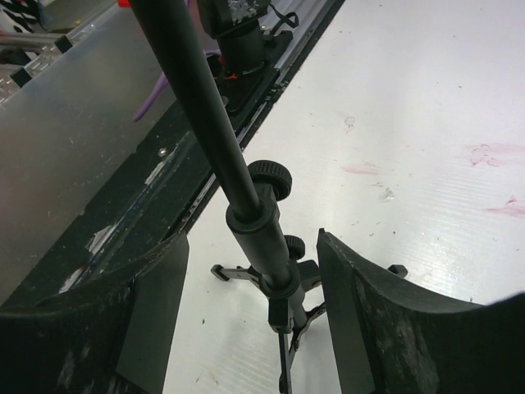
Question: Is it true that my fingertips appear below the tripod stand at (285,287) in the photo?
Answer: No

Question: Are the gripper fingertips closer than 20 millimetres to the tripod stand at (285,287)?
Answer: No

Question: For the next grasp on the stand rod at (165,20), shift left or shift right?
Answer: Left

